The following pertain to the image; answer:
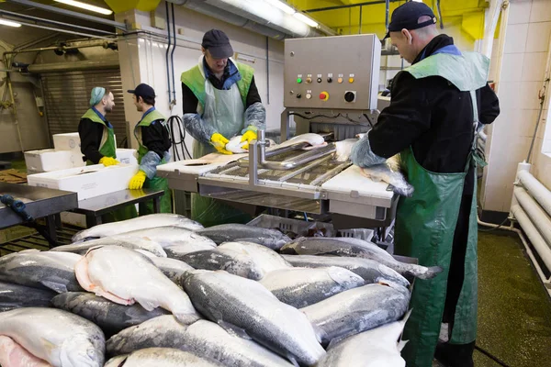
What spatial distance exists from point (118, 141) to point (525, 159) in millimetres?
5844

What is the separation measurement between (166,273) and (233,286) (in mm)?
271

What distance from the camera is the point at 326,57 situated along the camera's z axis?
2.56 meters

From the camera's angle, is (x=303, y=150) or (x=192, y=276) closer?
(x=192, y=276)

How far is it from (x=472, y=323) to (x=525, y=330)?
1014mm

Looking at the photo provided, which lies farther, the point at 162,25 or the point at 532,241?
the point at 162,25

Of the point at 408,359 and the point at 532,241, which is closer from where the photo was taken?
the point at 408,359

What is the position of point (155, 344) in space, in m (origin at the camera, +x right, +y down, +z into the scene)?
(-0.29, 0.38, 0.82)

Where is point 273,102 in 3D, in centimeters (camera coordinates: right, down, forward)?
(-6, -204, 860)

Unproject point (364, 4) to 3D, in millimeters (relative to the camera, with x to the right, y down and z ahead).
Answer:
(1369, -2774, 5305)

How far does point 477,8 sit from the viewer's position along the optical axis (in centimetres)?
739

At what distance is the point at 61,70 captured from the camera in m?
6.42

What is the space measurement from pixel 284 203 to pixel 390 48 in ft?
21.3

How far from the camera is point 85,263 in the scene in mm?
1050

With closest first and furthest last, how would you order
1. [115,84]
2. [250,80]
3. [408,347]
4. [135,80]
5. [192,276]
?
[192,276]
[408,347]
[250,80]
[135,80]
[115,84]

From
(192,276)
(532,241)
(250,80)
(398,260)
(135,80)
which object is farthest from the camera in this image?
(135,80)

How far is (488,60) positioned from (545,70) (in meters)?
2.97

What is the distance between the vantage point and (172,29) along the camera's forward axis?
5.16m

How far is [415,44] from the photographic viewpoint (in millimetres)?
1725

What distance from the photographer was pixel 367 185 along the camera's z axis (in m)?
1.38

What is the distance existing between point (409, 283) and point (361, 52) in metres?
1.82

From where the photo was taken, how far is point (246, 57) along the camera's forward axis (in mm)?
7117

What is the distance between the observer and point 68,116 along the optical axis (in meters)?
6.96
